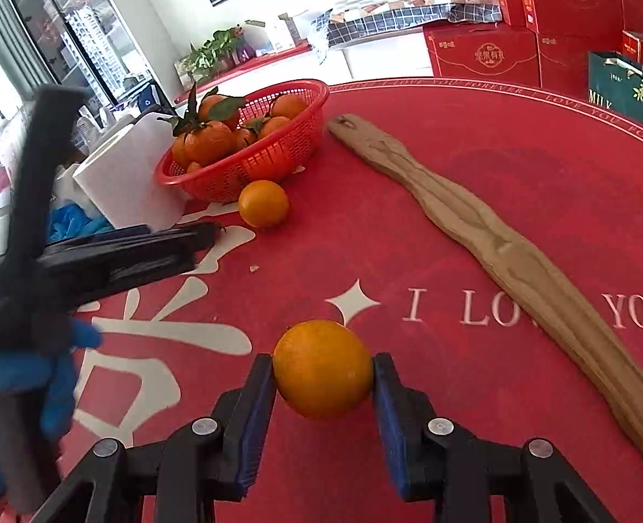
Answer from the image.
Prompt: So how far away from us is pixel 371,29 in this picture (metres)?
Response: 1.185 metres

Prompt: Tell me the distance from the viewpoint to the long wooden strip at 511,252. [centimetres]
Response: 14.4 centimetres

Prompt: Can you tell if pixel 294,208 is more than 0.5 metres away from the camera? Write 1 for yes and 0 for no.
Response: 0

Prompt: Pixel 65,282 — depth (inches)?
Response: 4.1 inches

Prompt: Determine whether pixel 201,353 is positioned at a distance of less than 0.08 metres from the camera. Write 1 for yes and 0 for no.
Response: 0

